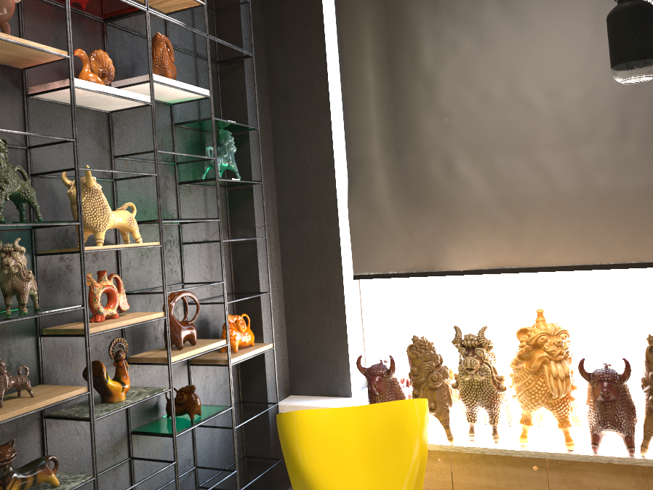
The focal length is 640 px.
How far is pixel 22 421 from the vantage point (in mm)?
2611

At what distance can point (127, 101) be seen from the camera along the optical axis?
2.93 m

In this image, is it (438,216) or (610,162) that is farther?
(438,216)

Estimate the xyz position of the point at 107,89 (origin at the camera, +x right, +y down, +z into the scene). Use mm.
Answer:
(-951, -673, 2754)

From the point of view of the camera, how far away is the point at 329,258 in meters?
4.13

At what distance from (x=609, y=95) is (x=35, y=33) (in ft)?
9.39

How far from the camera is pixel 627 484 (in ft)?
9.58

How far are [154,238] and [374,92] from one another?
1611mm

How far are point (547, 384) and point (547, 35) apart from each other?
1896 millimetres

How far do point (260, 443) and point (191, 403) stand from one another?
0.93 metres

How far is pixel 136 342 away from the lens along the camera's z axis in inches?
127

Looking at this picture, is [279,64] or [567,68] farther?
[279,64]

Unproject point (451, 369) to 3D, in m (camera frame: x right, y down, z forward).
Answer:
(0.69, 0.69, 3.59)

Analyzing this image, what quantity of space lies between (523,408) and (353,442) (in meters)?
0.89

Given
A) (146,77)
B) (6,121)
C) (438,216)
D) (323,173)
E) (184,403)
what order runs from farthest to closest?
(323,173)
(438,216)
(184,403)
(146,77)
(6,121)

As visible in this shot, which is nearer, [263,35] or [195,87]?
[195,87]

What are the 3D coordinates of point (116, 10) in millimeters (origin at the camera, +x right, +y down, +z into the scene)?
(-1005, -1123, 3020)

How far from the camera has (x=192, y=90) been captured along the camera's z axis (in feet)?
10.9

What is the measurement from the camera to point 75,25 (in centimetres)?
295

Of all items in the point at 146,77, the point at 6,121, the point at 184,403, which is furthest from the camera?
the point at 184,403

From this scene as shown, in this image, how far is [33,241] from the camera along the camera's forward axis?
2.68 metres

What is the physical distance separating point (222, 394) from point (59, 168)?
67.6 inches

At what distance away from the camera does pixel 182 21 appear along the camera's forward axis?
3711 mm
